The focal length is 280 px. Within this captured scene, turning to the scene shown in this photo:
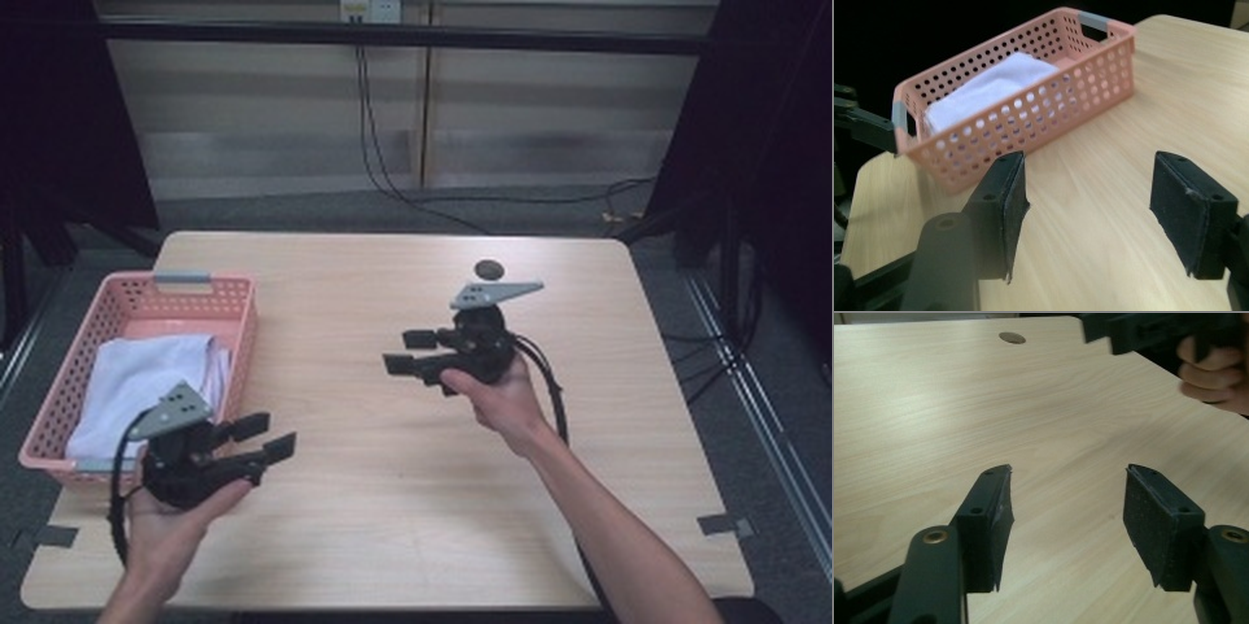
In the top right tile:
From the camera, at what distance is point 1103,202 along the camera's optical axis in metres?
0.260

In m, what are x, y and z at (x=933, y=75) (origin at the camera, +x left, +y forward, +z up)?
(0.168, 0.455, 0.125)

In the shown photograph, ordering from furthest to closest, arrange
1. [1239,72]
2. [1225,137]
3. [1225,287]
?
[1239,72], [1225,137], [1225,287]

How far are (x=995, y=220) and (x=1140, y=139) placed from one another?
0.263m

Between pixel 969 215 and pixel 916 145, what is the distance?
0.779 ft

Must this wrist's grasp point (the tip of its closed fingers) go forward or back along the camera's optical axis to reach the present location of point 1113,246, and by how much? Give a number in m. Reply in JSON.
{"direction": "forward", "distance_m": 0.115}

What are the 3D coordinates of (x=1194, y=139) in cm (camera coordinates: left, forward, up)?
(-15.8, 27.7, 1.7)

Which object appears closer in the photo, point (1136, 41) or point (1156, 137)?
point (1156, 137)

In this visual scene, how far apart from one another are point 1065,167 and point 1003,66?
0.217 meters

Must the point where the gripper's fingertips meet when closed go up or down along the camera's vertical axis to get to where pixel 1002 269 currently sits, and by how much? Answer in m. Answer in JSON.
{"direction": "down", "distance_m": 0.024}

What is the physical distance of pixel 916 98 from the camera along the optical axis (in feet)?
1.447

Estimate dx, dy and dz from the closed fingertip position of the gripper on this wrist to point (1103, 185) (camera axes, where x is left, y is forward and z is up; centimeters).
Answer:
(-4.3, 16.3, -2.4)

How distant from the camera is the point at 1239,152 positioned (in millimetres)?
247

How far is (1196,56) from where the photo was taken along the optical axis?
0.382 m

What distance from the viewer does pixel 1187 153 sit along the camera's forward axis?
267 mm

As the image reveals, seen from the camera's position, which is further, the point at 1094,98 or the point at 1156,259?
the point at 1094,98

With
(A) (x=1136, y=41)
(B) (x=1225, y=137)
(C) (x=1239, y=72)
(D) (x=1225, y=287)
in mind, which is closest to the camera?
(D) (x=1225, y=287)

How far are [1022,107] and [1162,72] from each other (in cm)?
21.3

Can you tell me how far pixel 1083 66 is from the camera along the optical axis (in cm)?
31.1

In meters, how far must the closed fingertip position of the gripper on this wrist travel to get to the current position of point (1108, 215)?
0.151

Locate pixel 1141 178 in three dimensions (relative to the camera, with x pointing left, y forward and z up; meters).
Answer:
(-0.097, 0.265, -0.022)

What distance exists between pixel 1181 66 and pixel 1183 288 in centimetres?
30.5

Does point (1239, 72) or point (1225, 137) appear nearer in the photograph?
point (1225, 137)

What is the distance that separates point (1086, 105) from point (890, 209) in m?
0.274

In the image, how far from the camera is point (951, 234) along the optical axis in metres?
0.065

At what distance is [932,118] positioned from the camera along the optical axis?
1.378 feet

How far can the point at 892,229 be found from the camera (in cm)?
33.3
